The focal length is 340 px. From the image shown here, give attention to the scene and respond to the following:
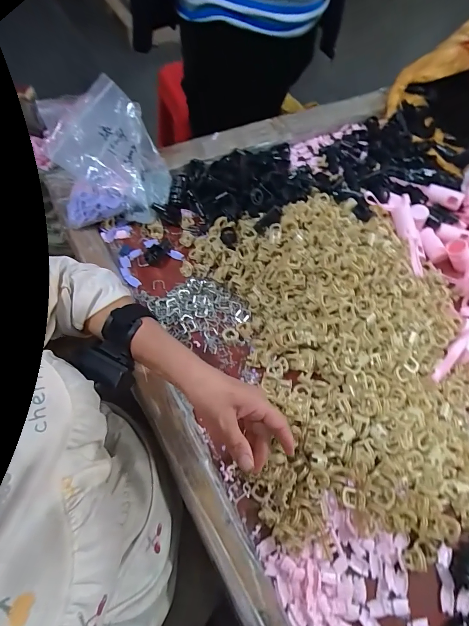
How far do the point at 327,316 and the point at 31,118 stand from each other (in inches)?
42.70

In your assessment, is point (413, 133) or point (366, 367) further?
point (413, 133)

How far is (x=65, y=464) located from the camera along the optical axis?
26.0 centimetres

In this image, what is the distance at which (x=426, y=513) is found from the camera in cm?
41.6

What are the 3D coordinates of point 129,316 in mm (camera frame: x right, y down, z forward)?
(-112, 4, 365)

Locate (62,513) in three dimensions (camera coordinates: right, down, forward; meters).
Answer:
(-0.118, 0.137, 0.234)

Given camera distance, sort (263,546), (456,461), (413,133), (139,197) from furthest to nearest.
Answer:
(413,133), (139,197), (456,461), (263,546)

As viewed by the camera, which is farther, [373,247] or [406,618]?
[373,247]

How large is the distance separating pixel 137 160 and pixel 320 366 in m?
0.462

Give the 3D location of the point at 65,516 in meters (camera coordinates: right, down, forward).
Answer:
(-0.115, 0.138, 0.233)

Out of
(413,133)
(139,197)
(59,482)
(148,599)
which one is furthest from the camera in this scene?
(413,133)

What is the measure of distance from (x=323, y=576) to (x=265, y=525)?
0.263 ft

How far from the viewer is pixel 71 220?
23.01 inches

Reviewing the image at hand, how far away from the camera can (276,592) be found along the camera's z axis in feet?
1.230

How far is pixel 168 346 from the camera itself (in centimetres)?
35.6

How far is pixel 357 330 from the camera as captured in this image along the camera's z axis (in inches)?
19.34

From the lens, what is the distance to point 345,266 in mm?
504

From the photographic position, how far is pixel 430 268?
60.4cm

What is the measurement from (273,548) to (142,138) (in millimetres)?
657

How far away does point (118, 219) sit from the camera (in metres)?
0.625

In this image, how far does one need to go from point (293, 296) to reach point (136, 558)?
1.234 ft

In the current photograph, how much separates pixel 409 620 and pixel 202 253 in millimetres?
547

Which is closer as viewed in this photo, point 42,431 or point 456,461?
point 42,431
